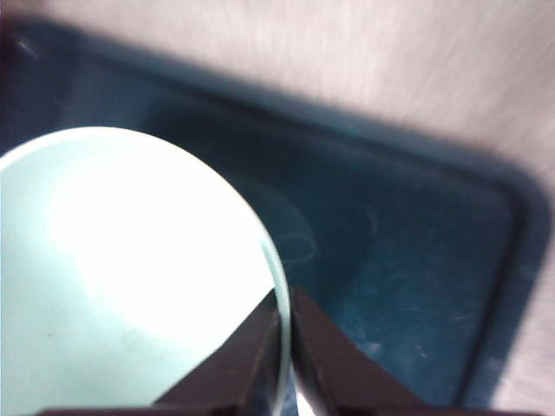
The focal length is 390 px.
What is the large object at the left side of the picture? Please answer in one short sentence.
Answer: It is a pale, round dish, such as a plate or shallow bowl.
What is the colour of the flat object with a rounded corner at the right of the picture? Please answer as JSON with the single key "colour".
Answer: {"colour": "dark blue"}
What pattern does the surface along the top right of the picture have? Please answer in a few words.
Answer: A blurry, mottled pattern.
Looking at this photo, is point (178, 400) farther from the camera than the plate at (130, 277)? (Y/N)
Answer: N
